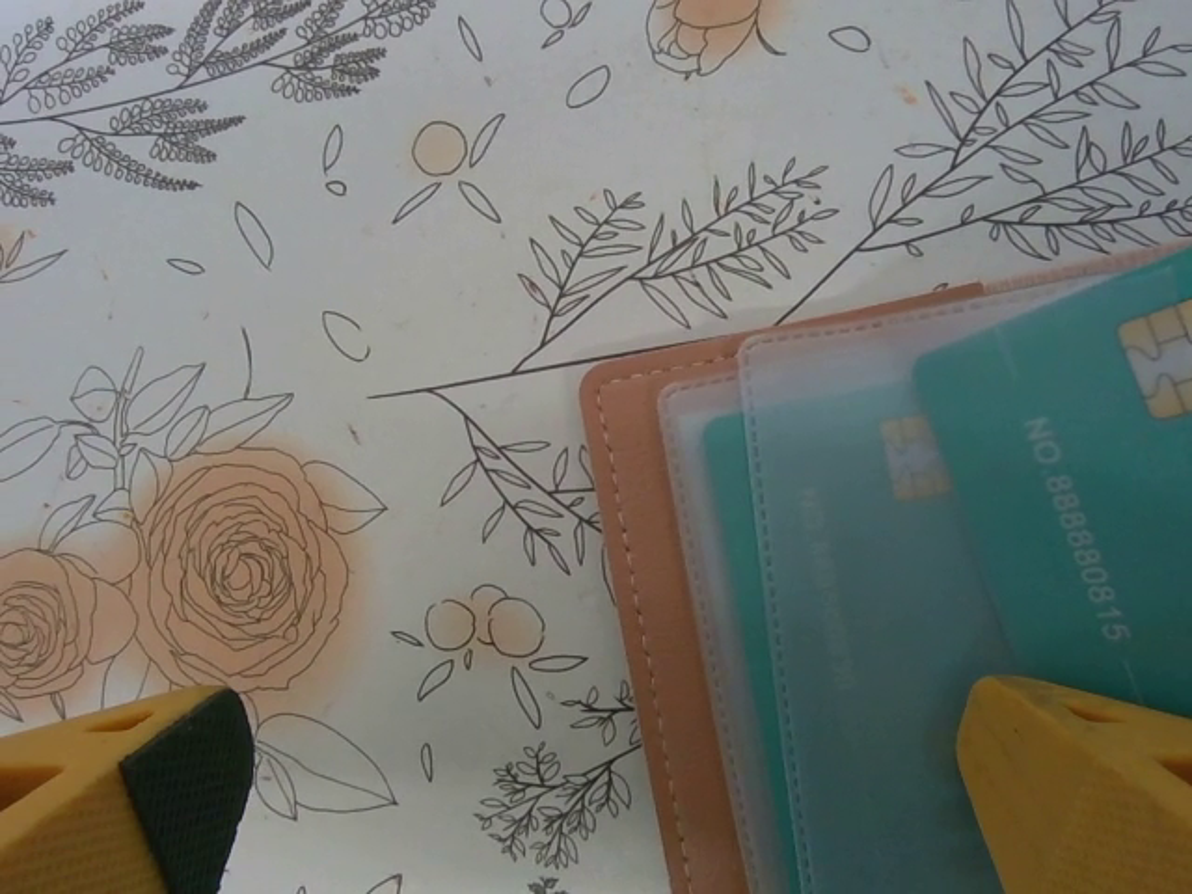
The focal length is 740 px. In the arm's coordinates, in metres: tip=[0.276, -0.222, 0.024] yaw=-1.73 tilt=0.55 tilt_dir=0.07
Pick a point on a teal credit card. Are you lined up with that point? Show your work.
Teal credit card: at (883, 623)
Spot straight below the gripper: (618, 688)
Error right in the image ≈ 0.037 m
Error up in the image ≈ 0.011 m
Image right, in the arm's axes = (cos(yaw), sin(yaw)) = (cos(-1.73), sin(-1.73)) = (-0.159, -0.987)
Image up, in the arm's axes = (-sin(yaw), cos(yaw)) = (0.987, -0.159)
Move = error right * image right + error up * image up = 0.037 * (-0.159, -0.987) + 0.011 * (0.987, -0.159) = (0.005, -0.038) m
New position = tip + move = (0.276, -0.222) + (0.005, -0.038) = (0.281, -0.260) m
Distance to move = sqrt(0.005^2 + (-0.038)^2) = 0.038 m
Lined up (within 0.02 m)? 0.038 >= 0.02, so no
